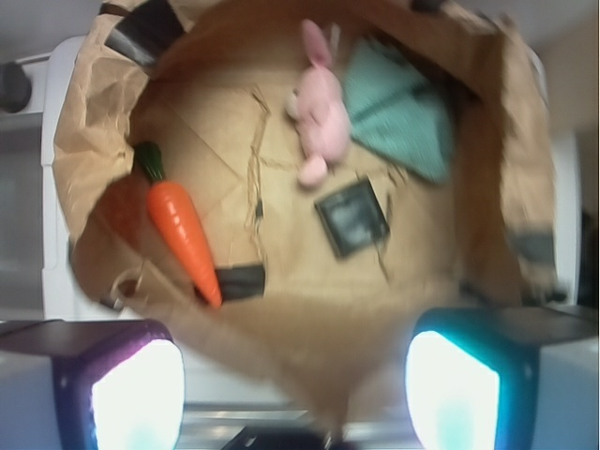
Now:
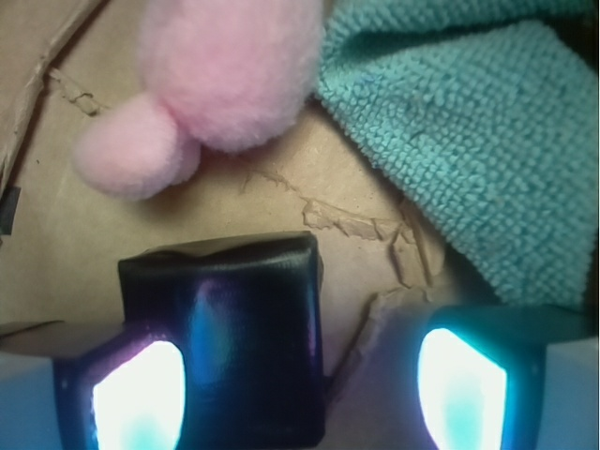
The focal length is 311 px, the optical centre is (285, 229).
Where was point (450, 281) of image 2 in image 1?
[413, 180]
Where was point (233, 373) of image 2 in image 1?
[357, 221]
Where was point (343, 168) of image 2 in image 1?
[364, 155]
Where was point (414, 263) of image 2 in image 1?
[399, 178]
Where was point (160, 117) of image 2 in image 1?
[322, 160]
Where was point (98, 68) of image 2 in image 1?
[273, 150]
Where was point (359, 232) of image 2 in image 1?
[377, 174]
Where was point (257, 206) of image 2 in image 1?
[341, 177]
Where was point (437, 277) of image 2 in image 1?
[408, 180]
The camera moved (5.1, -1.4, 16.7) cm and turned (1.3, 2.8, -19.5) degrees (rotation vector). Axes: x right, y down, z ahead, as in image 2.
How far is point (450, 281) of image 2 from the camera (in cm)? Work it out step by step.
In image 1: (413, 180)
Lens distortion: small
Corrected for the turn = (413, 180) rotated by (-1.3, -2.8, 19.5) degrees = (403, 230)
Parallax in y = 230 - 281 = -51 px
Pixels from centre = 230 - 229 = 1 px
Depth = (focal length * move down - pixels from centre * move ahead) / parallax = (311 * (-1.4) - 1 * 16.7) / (-51) = (-435.4 - 16.7) / (-51) = -452.1 / (-51) = 8.9 cm
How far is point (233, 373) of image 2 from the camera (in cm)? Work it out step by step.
In image 1: (357, 221)
Lens distortion: small
Corrected for the turn = (357, 221) rotated by (-1.3, -2.8, 19.5) degrees = (339, 250)
Parallax in y = 250 - 373 = -123 px
Pixels from centre = 250 - 229 = 21 px
Depth = (focal length * move down - pixels from centre * move ahead) / parallax = (311 * (-1.4) - 21 * 16.7) / (-123) = (-435.4 - 350.7) / (-123) = -786.1 / (-123) = 6.4 cm
